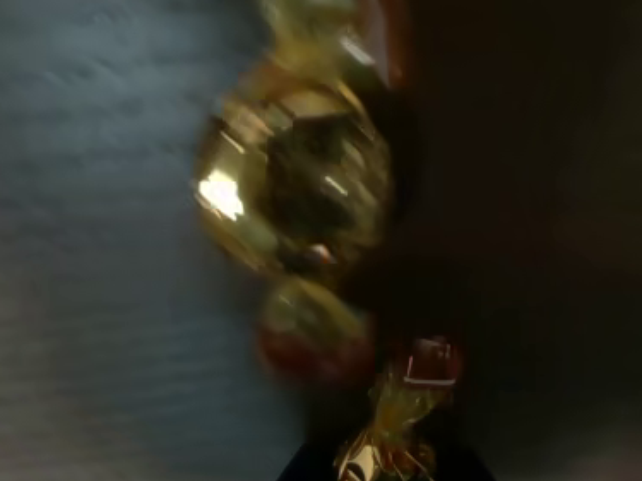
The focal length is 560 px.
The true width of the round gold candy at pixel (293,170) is 2.0 cm.
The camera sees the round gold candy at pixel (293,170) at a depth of 5.9 cm.
